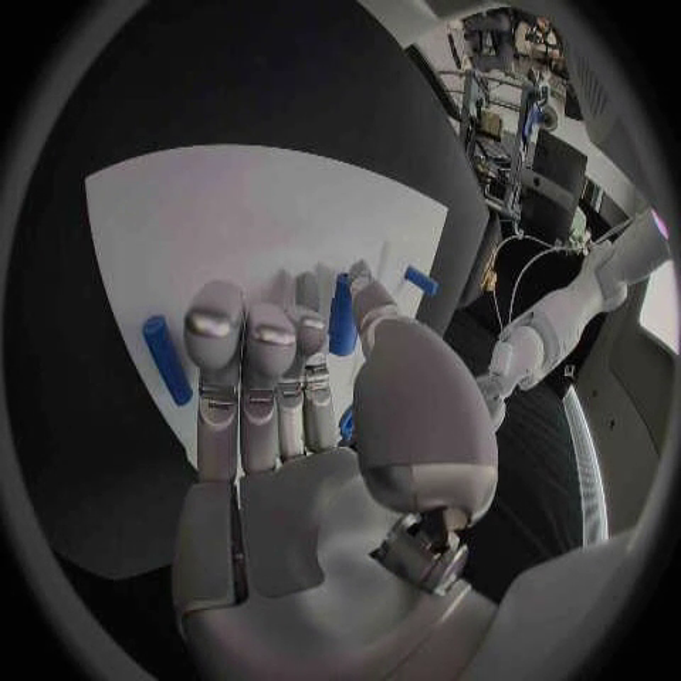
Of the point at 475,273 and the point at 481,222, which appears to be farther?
the point at 475,273

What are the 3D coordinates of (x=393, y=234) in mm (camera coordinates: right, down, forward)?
(68, -96, 200)

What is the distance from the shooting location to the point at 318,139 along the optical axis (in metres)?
0.106

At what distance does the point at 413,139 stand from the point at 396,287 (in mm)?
153

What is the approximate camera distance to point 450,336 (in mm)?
1708

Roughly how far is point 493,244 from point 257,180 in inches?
63.25

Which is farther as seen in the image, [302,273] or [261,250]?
[302,273]

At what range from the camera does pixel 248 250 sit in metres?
0.112

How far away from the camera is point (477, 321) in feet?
7.375

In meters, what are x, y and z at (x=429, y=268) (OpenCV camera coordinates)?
(0.168, -0.100, 0.305)

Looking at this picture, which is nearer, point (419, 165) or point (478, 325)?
point (419, 165)

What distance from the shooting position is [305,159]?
0.355 feet

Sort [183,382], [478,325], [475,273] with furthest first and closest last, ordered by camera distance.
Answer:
[478,325] → [475,273] → [183,382]

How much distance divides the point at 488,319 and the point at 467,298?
66.57 inches

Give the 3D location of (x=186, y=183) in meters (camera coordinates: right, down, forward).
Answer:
(-0.080, -0.067, 0.070)

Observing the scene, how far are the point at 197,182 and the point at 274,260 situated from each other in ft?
0.219

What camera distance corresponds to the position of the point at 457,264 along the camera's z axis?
427 mm

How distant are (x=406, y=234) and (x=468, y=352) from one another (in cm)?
189.3

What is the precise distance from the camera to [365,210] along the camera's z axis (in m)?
0.160

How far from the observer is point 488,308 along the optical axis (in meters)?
2.248

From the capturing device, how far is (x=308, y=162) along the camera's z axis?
0.110 metres

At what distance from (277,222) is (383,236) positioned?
12.1 centimetres

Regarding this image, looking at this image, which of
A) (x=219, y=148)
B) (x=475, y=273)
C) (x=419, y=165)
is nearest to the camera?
(x=219, y=148)
